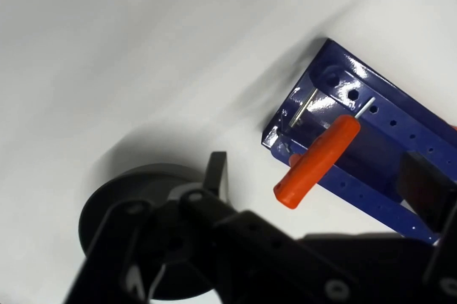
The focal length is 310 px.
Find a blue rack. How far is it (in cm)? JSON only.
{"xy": [402, 128], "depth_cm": 28.4}
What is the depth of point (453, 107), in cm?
35.0
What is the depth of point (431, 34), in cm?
32.9
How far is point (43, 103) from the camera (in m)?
0.371
